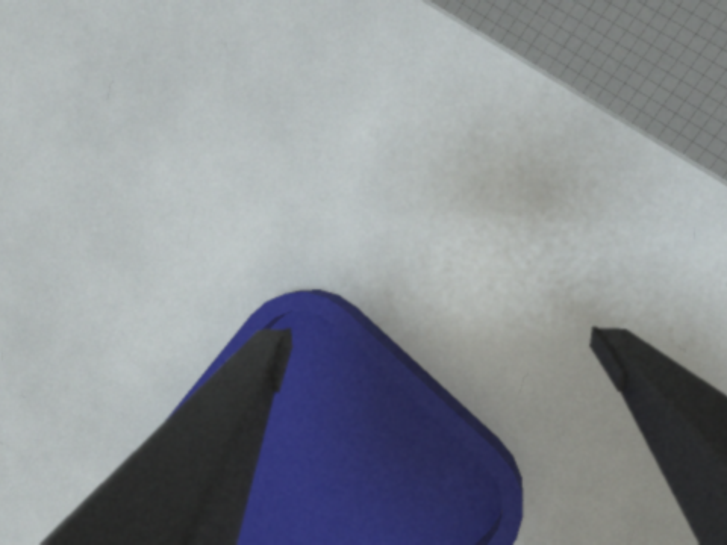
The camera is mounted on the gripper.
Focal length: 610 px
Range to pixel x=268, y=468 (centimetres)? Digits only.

22.9

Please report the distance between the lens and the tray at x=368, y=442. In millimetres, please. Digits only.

218

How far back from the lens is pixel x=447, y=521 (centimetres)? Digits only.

21.2

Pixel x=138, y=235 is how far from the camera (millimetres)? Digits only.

242

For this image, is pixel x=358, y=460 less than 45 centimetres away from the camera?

yes

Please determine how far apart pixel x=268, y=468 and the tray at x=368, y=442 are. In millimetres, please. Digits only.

41

